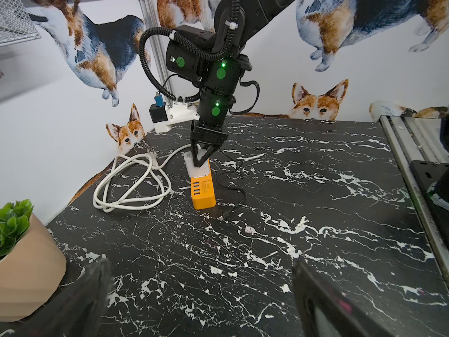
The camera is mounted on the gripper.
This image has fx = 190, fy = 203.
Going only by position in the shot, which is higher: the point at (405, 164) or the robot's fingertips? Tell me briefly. The point at (405, 164) is higher in the shot.
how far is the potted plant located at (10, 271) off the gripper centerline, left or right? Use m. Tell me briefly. About 0.256 m left, I think.
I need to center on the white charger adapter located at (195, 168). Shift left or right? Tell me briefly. The answer is left.
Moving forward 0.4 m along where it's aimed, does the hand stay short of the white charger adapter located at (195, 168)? No.
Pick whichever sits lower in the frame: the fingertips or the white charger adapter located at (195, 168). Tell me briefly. In the frame, the fingertips appear lower than the white charger adapter located at (195, 168).
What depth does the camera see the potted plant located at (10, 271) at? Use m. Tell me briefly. Around 0.252 m.
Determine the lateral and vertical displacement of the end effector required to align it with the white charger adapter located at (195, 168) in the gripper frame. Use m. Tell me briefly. Move the gripper 0.014 m left and 0.108 m down.
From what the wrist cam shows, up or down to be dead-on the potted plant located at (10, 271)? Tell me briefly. That's a move down.
